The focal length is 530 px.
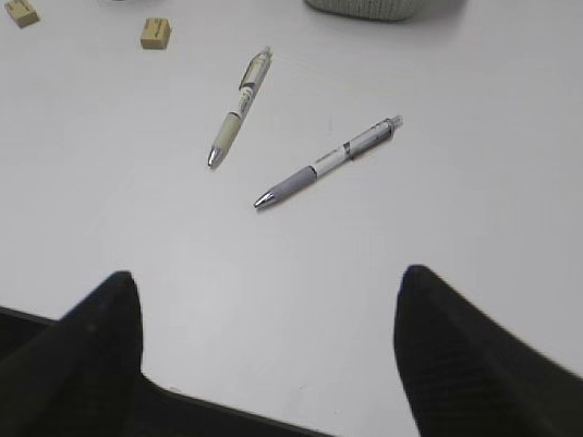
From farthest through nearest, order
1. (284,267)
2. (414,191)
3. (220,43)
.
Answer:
(220,43)
(414,191)
(284,267)

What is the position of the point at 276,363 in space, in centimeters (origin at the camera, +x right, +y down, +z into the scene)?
(-0.9, 8.8, 33.1)

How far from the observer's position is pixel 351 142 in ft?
1.362

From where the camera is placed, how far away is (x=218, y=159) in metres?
0.416

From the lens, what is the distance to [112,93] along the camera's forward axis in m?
0.460

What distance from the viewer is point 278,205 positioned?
15.47 inches

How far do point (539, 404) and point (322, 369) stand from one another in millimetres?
266

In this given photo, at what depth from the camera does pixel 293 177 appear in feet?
1.305

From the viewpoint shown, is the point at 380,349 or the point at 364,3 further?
the point at 364,3

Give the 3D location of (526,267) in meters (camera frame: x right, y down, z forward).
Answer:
(0.156, 0.032, 0.364)

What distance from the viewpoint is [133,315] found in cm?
11.4

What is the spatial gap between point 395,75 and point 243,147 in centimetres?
15.1

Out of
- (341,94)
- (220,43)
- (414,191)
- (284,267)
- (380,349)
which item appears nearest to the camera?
(380,349)

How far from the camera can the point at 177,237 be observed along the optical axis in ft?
1.246

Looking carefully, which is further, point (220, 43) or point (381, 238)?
point (220, 43)

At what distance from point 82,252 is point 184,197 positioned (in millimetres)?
81

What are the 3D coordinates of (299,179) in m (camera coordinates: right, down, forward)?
(0.006, -0.029, 0.397)

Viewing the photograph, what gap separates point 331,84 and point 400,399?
0.265 meters

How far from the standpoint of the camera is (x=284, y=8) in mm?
521

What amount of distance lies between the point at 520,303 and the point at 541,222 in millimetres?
67

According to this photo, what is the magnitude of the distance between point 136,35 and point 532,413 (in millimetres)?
509

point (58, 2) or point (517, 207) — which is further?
point (58, 2)

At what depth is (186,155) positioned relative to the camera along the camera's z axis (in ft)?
1.380
